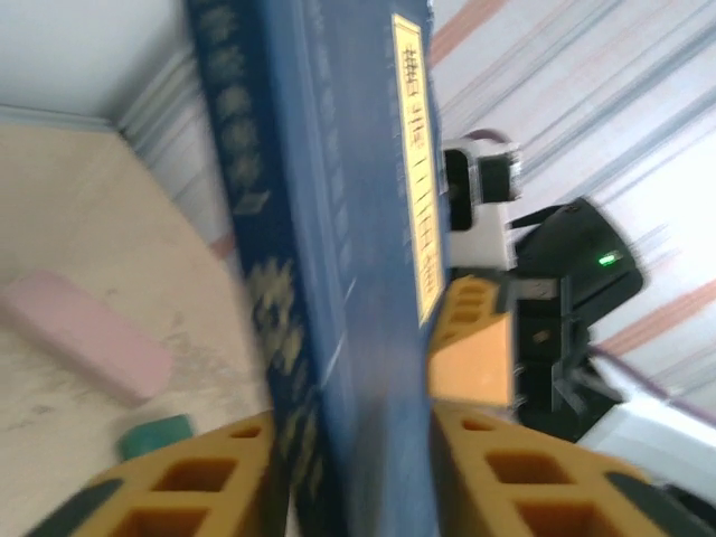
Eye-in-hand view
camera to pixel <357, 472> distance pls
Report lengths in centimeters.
7.8

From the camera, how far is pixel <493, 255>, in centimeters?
21.8

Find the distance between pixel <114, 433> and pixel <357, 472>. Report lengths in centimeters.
41.2

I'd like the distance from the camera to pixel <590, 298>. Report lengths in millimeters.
267

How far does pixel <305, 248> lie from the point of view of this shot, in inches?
2.4

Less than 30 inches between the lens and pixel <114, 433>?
yes

